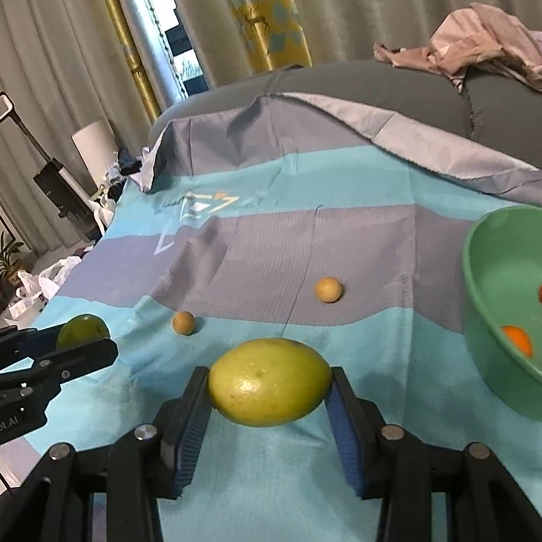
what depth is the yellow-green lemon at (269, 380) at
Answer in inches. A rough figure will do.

4 inches

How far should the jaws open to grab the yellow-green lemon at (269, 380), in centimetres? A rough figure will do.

3 centimetres

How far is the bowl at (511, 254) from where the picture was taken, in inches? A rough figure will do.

9 inches

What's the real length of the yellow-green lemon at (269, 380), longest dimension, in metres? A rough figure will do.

0.05 metres

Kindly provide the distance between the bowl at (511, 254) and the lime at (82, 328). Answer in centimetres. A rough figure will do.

37 centimetres

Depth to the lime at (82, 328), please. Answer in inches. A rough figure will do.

6 inches

